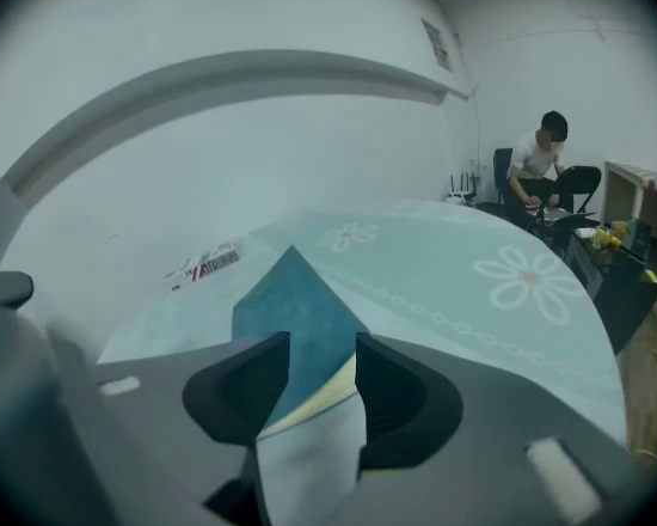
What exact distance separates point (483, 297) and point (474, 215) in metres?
0.271

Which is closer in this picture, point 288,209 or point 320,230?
point 320,230

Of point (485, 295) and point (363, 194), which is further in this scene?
point (363, 194)

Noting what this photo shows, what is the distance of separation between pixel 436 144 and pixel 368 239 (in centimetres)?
169.0

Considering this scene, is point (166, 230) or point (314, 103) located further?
point (314, 103)

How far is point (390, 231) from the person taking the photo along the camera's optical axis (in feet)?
1.331

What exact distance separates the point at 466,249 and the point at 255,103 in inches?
38.14

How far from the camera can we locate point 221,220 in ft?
2.336

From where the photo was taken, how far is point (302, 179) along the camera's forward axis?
848mm

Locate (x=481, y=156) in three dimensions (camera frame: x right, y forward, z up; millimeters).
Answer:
(1838, 1545, 1236)

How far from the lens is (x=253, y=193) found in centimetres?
74.9

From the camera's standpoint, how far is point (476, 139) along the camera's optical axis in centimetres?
147.9

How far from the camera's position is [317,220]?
2.081 feet

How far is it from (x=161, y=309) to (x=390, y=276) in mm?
536

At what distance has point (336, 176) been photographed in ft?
3.068

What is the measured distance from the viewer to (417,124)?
1.151 metres

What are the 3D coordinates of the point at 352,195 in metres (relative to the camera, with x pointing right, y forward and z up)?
(0.148, 1.028, 0.403)
